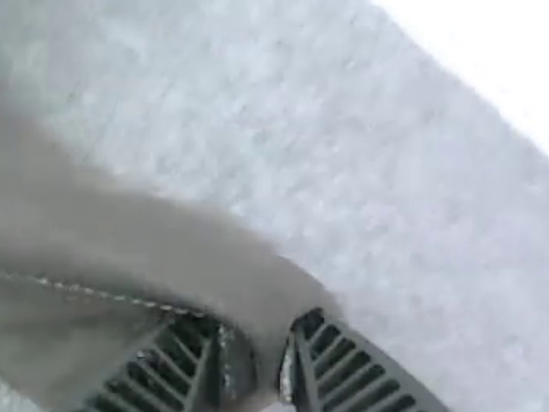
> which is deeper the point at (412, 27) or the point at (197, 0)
That's the point at (412, 27).
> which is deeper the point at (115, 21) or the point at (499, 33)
That's the point at (499, 33).
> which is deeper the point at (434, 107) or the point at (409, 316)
That's the point at (434, 107).
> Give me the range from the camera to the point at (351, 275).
40.5 cm from the camera.
